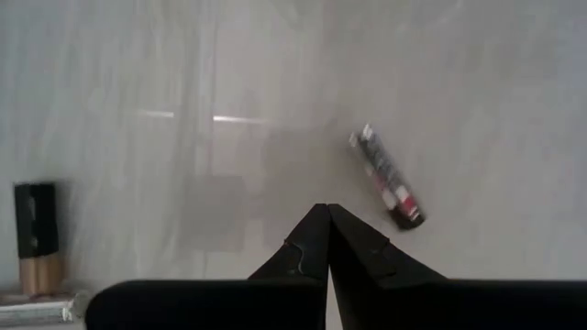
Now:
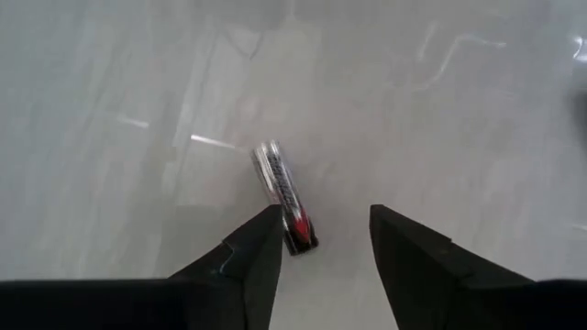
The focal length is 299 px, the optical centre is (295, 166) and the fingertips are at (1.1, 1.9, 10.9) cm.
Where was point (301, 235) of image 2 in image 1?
[411, 212]
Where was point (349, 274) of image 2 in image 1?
[462, 240]
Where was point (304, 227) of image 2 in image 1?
[412, 204]
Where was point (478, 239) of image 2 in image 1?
out of view
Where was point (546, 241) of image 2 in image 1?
out of view
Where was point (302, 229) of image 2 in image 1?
[409, 207]
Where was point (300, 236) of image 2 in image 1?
[410, 212]
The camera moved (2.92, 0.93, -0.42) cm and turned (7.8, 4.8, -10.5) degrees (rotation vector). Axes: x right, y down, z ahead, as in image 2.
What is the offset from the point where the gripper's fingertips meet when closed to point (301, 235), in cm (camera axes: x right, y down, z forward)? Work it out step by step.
Same point in image 1: (411, 212)
Lens distortion: small
Without the rotation = (411, 212) rotated by (-7.8, -4.8, 10.5) degrees = (373, 271)
Shift in x = 373 - 301 = 72 px
Pixels from centre = 373 - 295 = 78 px
Depth = (focal length × move right - pixels from centre × move ahead) / shift = (299 × 2.92 - 78 × (-0.42)) / 72 = (873.08 - (-32.76)) / 72 = 905.84 / 72 = 12.6 cm
Right of the camera = (x - centre x) × depth / focal length = (301 - 295) × 12.6 / 299 = 0.3 cm
Down from the camera = (y - centre y) × depth / focal length = (235 - 166) × 12.6 / 299 = 2.9 cm
From the fingertips = (right, down, depth) - fingertips = (0.3, 2.9, 12.6) - (1.1, 1.9, 10.9) = (-0.8, 1.0, 1.7) cm
Between the fingers? maybe
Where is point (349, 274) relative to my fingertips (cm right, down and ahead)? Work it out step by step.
Same point in image 1: (462, 240)
Lens distortion: small
Without the rotation = (462, 240) rotated by (-7.8, -4.8, 10.5) degrees = (418, 309)
Shift in x = 418 - 349 = 69 px
Pixels from centre = 418 - 295 = 123 px
Depth = (focal length × move right - pixels from centre × move ahead) / shift = (299 × 2.92 - 123 × (-0.42)) / 69 = (873.08 - (-51.66)) / 69 = 924.74 / 69 = 13.4 cm
Right of the camera = (x - centre x) × depth / focal length = (349 - 295) × 13.4 / 299 = 2.4 cm
Down from the camera = (y - centre y) × depth / focal length = (274 - 166) × 13.4 / 299 = 4.8 cm
From the fingertips = (right, down, depth) - fingertips = (2.4, 4.8, 13.4) - (1.1, 1.9, 10.9) = (1.3, 2.9, 2.5) cm
Between the fingers? no
